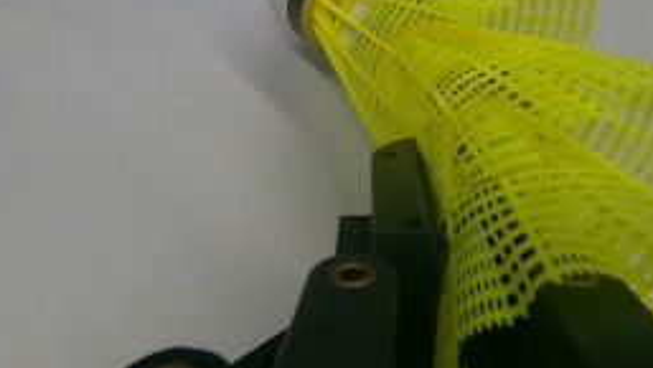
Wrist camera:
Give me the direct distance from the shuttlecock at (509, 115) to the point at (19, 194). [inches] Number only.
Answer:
4.4
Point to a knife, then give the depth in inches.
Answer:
Not in frame.
